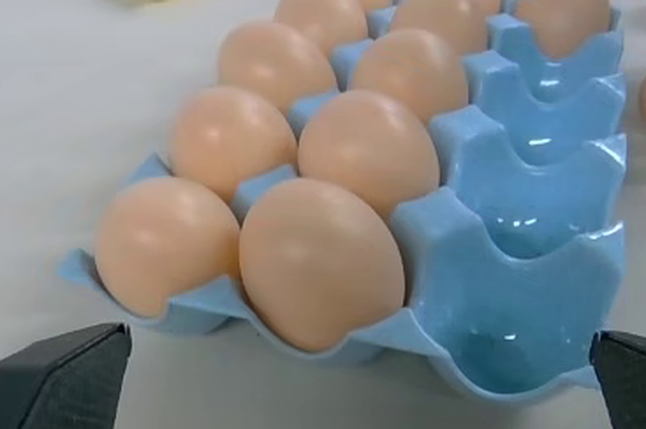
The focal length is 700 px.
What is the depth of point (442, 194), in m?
0.19
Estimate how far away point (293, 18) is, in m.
0.28
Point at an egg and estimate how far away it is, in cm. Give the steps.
Position in the image: (319, 252)
Edges: (275, 187), (355, 330)
Apparent size = √((355 - 275)² + (330 - 187)²) = 164 px
Actual size ≈ 4.1 cm
Distance from the camera = focal length × actual size / apparent size = 700 × 4.1 / 164 = 17.5 cm
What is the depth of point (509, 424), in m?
0.17
